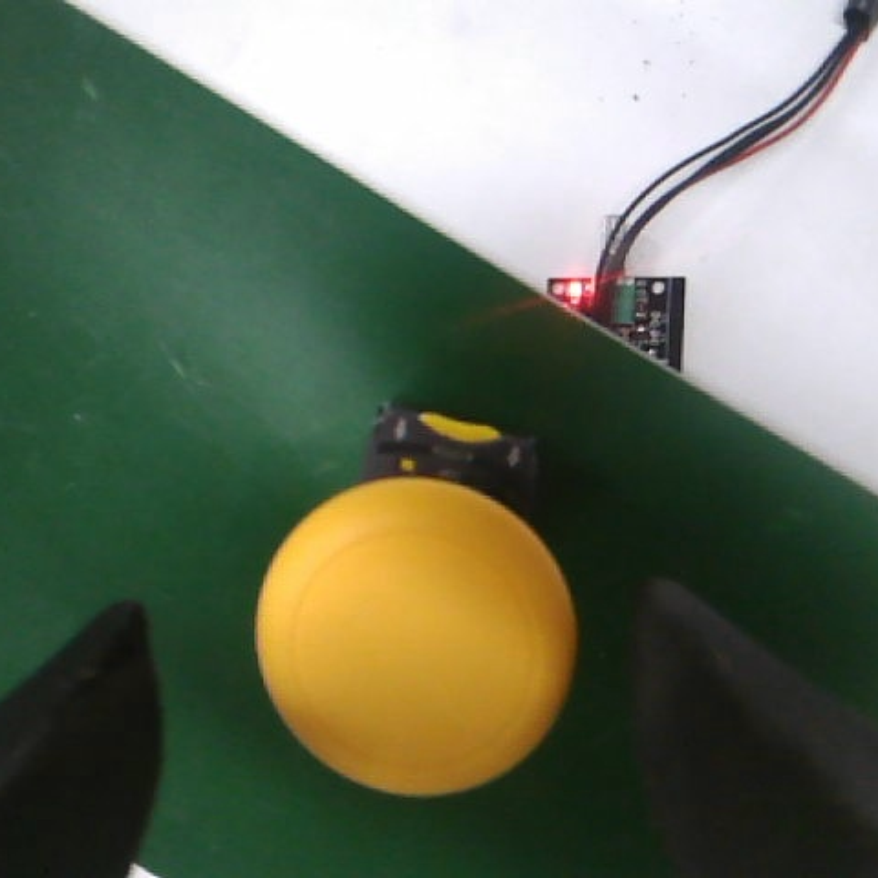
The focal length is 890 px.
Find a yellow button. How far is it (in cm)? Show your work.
Location: (417, 613)
Edge pixels: (263, 585), (567, 687)
Size in the image = √((567 - 263)² + (687 - 585)²) = 321 px
Actual size ≈ 4.3 cm
Depth = focal length · actual size / size in the image = 890 · 4.3 / 321 = 11.9 cm
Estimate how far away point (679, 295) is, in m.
0.232
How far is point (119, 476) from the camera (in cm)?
18.1
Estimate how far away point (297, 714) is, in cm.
11.8
